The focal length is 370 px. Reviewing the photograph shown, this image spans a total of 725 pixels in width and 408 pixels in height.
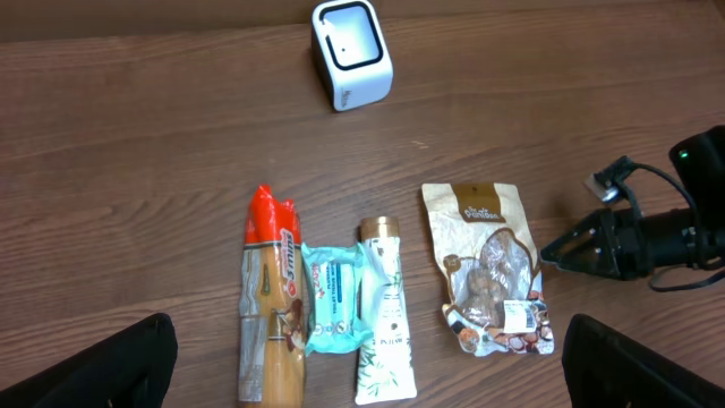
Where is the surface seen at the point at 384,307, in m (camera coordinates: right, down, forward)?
(0.023, 0.117, 0.419)

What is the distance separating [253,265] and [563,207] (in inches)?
17.72

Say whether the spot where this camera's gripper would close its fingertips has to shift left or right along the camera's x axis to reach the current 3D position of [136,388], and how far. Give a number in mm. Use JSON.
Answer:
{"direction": "left", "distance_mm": 50}

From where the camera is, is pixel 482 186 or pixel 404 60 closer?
pixel 482 186

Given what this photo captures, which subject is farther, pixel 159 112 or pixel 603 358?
pixel 159 112

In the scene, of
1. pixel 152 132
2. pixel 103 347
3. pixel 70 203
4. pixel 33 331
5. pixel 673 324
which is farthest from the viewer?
pixel 673 324

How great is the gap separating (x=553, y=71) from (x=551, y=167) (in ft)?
0.613

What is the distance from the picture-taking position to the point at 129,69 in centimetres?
50.4

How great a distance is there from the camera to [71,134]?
464mm

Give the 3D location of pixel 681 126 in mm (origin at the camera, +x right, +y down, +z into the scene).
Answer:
(560, -139, 642)

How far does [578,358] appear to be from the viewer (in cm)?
8.5

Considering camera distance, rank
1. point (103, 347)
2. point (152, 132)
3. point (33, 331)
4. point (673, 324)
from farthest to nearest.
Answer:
point (673, 324) → point (152, 132) → point (33, 331) → point (103, 347)

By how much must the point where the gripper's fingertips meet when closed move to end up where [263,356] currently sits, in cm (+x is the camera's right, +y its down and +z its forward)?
(-10.2, 12.0, 27.8)

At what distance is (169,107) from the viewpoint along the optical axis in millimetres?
497

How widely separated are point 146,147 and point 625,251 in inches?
22.72

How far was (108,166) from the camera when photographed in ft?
1.505

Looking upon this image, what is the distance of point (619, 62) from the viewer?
0.667 metres

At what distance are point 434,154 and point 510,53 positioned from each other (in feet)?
0.831

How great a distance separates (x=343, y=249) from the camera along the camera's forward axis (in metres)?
0.464

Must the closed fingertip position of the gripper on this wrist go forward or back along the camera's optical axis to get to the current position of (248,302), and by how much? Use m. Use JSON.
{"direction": "forward", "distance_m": 0.308}

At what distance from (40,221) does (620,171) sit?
675 millimetres

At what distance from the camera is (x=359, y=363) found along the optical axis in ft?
1.373

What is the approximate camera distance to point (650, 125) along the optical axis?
0.631 meters

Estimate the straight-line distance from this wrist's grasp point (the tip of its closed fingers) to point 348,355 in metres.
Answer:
0.371

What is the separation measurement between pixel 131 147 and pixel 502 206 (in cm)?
50.1

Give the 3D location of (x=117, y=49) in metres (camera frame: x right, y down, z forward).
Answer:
(-0.346, -0.218, 0.510)

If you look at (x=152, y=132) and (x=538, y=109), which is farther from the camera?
(x=538, y=109)
